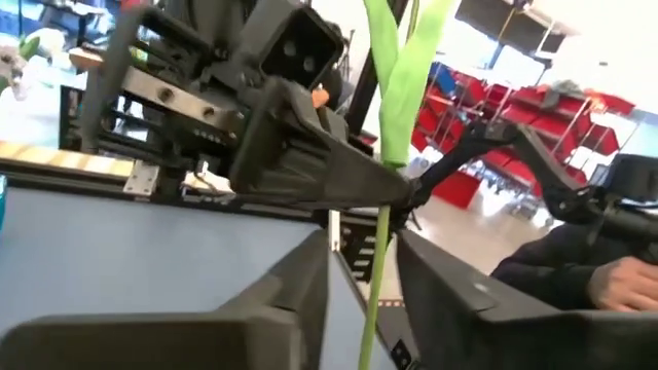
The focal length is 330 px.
**What's the range from the camera to point (563,76)?
1) 481.2 centimetres
2) 292.7 centimetres
3) 791.1 centimetres
4) 178.1 centimetres**
1

**What's the range from the camera to point (88,46)?
1) 107.0 centimetres
2) 166.1 centimetres**
2

**What's the range from the camera to point (113,171)?
1) 9.6 centimetres
2) 74.0 centimetres
3) 19.0 centimetres
4) 37.5 centimetres**
2

**What's the range from the camera to point (232,119)?
1) 23.2 centimetres
2) 14.8 centimetres
3) 57.3 centimetres
4) 36.5 centimetres**
2

